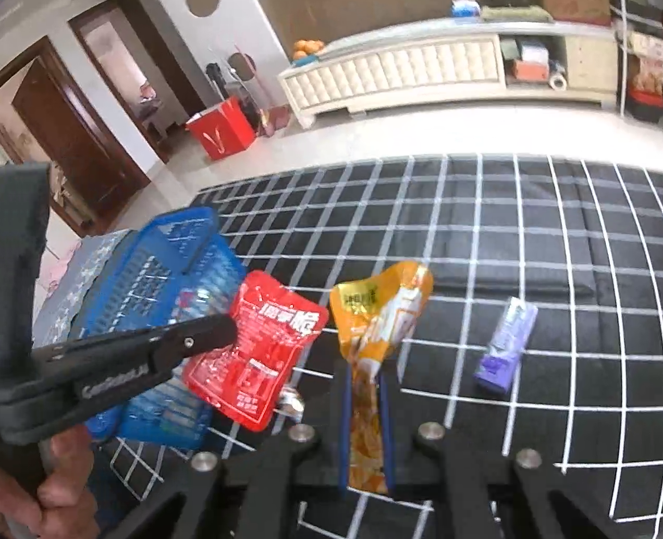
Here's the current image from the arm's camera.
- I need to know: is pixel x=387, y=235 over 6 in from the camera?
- Yes.
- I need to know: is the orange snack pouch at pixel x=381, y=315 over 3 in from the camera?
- Yes.
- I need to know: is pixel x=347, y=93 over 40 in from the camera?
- Yes.
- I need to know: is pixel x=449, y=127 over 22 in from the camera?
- Yes.
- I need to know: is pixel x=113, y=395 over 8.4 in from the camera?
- No.
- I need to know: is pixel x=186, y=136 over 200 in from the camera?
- No.
